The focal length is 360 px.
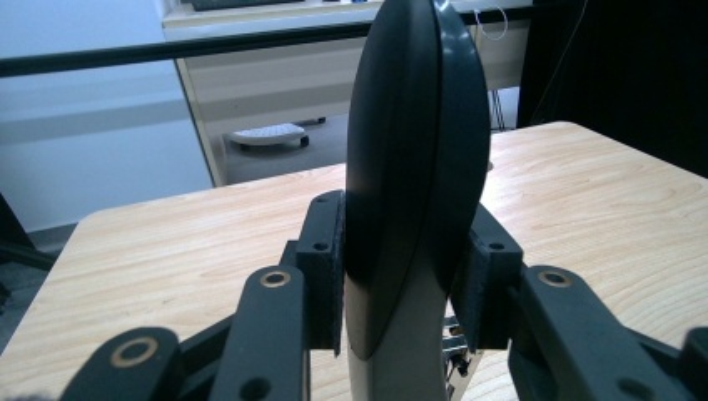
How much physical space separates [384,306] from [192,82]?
142.8 centimetres

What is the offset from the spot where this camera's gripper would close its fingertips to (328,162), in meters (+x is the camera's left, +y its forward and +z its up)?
(0.144, 1.720, 0.197)

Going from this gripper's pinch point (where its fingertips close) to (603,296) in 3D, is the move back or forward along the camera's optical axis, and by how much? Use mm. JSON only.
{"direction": "forward", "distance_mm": 210}

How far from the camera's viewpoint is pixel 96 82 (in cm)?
115.5

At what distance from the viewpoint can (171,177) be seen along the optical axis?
1.394m

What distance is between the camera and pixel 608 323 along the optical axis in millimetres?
57

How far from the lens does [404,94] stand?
0.068m

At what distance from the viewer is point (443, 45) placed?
0.219ft

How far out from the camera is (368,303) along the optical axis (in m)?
0.087

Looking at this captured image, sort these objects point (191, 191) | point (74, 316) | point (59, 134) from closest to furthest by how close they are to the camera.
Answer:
point (74, 316) < point (59, 134) < point (191, 191)

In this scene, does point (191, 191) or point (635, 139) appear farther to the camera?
point (191, 191)

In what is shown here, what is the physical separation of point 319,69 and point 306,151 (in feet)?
1.845

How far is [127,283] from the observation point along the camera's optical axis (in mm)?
373

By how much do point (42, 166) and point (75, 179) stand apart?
0.326 feet

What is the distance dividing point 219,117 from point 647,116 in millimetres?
1513

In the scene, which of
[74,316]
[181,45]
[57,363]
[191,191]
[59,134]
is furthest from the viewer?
[191,191]

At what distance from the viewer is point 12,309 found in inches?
43.96

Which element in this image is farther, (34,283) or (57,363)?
(34,283)

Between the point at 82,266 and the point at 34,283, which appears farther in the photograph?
the point at 34,283

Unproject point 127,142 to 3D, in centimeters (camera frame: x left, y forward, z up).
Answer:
(80.6, 127.7, 20.4)

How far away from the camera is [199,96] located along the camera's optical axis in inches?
52.70

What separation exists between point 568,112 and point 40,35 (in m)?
1.751

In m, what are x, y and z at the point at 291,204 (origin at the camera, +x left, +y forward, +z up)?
(0.083, 0.478, -0.006)

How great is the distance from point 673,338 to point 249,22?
4.032ft

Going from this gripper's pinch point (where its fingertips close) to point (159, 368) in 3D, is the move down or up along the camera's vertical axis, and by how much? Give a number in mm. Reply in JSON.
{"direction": "down", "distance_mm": 17}

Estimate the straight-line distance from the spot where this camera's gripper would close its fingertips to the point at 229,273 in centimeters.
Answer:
30.6

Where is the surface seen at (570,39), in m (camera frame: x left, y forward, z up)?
(-0.718, 1.199, 0.537)
